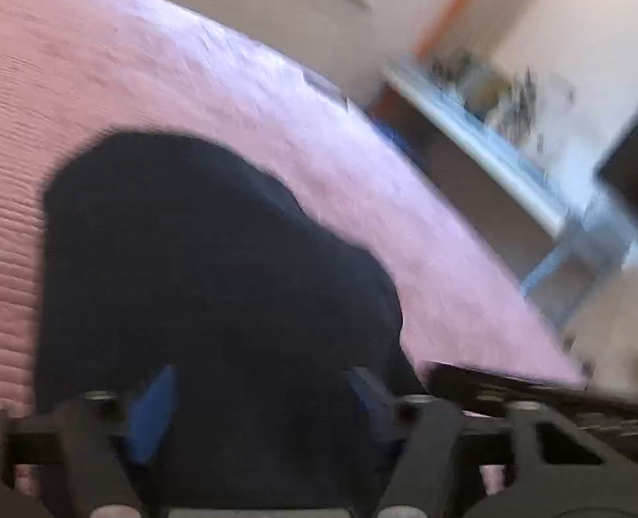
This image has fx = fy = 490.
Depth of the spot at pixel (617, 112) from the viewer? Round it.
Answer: 2.0 meters.
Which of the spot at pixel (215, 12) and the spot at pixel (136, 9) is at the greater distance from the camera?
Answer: The spot at pixel (215, 12).
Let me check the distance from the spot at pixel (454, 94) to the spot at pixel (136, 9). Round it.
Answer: 1.9 meters.
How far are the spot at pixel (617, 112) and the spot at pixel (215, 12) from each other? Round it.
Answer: 1.9 meters.
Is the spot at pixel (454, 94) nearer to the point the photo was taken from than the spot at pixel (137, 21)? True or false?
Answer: False.
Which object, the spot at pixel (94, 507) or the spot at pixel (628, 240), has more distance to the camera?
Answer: The spot at pixel (628, 240).
